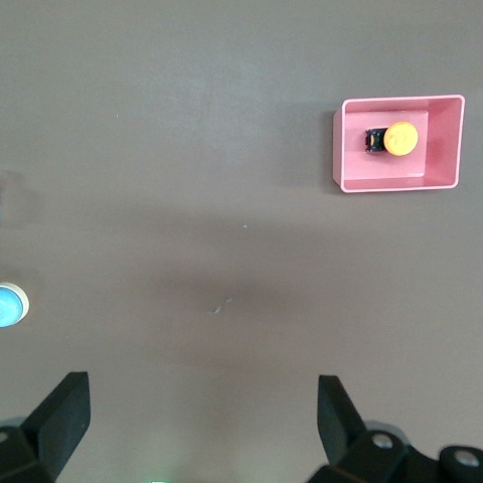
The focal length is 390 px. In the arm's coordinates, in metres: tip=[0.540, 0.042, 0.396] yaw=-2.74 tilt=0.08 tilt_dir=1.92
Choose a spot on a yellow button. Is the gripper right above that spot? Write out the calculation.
Yellow button: pixel (401, 136)
Where the gripper would land: (223, 229)
Offset right in the image ≈ 0.210 m
Offset up in the image ≈ 0.121 m
Image right, in the arm's axes = (cos(yaw), sin(yaw)) = (cos(-2.74), sin(-2.74)) = (-0.920, -0.391)
Image up, in the arm's axes = (-sin(yaw), cos(yaw)) = (0.391, -0.920)
Move = offset right · image right + offset up · image up = 0.210 · (-0.920, -0.391) + 0.121 · (0.391, -0.920) = (-0.146, -0.193) m
Target = tip + move = (0.540, 0.042) + (-0.146, -0.193) = (0.394, -0.151) m
Distance to move = √((-0.146)² + (-0.193)²) = 0.242 m
Lined up (within 0.02 m)? 0.242 ≥ 0.02, so no
